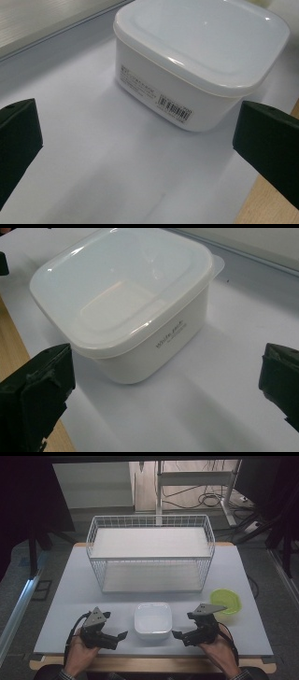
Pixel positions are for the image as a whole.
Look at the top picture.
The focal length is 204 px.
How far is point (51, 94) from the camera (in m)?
0.183
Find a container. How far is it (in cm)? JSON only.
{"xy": [200, 61], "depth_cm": 13.1}
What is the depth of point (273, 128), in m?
0.069
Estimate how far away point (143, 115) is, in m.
0.179
